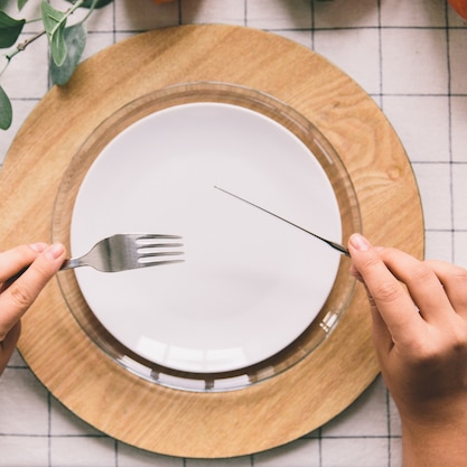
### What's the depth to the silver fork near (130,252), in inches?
26.9 in.

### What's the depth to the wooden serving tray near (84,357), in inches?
28.1 in.

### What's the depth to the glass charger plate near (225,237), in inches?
27.8 in.

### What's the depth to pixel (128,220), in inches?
27.8 in.

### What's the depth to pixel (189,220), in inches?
27.8 in.

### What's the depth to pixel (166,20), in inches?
28.7 in.

